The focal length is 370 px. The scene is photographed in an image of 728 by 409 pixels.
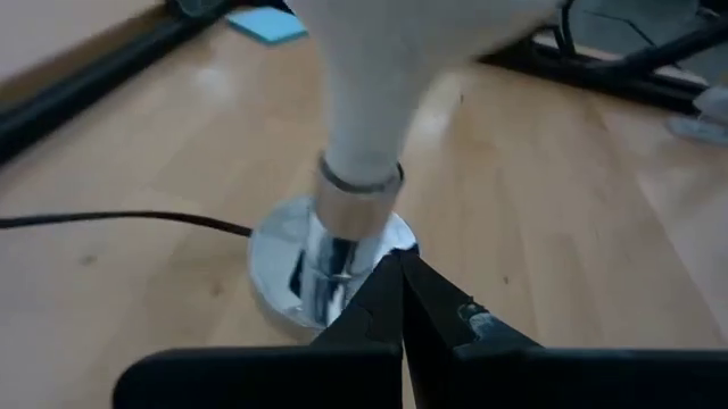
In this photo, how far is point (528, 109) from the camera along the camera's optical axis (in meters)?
0.407

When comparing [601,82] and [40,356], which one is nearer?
[40,356]

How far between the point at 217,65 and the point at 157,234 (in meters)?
0.213

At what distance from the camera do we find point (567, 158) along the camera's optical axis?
35.0 cm

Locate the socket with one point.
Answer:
(324, 267)

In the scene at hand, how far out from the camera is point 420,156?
1.023ft

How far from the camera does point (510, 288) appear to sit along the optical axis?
0.231m

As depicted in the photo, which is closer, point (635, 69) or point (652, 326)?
point (652, 326)

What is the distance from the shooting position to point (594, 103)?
45.1cm

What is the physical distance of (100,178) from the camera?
9.23 inches

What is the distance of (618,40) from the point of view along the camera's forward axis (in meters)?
3.121

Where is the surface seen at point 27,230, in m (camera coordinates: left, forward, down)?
(0.187, 0.201, 0.012)

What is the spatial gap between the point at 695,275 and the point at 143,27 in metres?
0.554

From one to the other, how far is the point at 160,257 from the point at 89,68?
0.198 m

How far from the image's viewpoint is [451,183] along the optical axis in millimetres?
293

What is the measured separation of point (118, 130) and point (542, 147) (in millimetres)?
364

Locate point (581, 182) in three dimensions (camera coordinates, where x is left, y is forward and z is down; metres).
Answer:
(-0.192, 0.327, -0.023)

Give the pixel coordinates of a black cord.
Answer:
(115, 215)

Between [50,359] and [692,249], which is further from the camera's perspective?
[692,249]
